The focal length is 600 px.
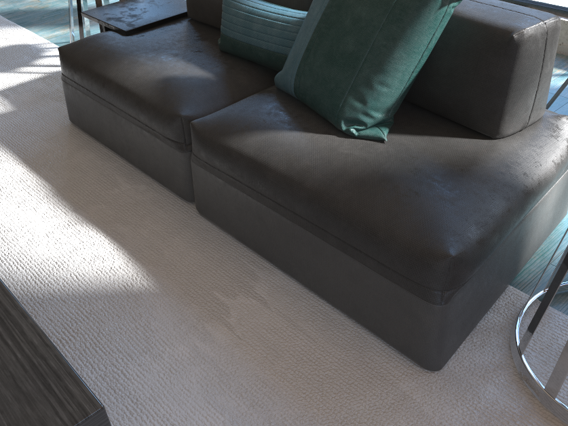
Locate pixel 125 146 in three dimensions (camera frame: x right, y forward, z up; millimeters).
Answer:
(-632, 2394, 266)

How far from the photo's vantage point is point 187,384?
1.52 m

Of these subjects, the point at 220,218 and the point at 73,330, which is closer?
the point at 73,330

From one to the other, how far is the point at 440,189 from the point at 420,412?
55 cm

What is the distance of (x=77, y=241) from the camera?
80.0 inches

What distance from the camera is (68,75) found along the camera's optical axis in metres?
2.54

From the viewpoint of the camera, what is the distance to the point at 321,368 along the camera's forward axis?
1.55 metres

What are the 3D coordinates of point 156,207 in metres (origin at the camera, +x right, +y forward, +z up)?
(-0.46, 2.18, 0.02)

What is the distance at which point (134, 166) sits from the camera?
95.6 inches

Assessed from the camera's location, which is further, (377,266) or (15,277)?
(15,277)

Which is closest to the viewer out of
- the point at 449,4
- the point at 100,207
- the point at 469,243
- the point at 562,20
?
the point at 469,243

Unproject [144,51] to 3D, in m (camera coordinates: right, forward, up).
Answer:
(-0.55, 2.39, 0.64)

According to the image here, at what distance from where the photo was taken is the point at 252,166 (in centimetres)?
177

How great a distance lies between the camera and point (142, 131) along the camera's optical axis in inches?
87.7

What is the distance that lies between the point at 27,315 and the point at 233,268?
70cm

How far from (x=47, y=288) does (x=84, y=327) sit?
235 mm

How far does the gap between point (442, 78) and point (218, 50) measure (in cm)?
97

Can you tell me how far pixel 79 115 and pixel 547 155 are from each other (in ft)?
6.24

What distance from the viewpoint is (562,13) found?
306 centimetres

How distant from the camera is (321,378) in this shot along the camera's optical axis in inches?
60.1

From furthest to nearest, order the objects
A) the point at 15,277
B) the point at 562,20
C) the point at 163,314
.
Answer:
the point at 562,20 > the point at 15,277 > the point at 163,314

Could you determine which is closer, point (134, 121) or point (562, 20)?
point (134, 121)

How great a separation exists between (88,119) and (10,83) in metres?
0.93
